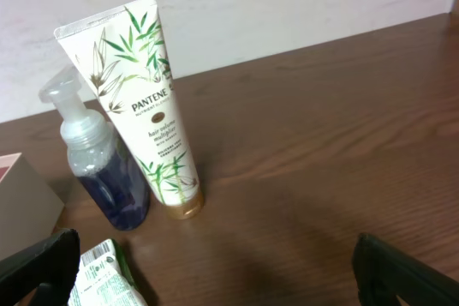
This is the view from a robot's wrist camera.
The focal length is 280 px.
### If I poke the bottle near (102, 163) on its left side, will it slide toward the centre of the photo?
Yes.

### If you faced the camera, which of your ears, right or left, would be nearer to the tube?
Right.

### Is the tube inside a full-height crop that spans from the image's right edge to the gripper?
No.

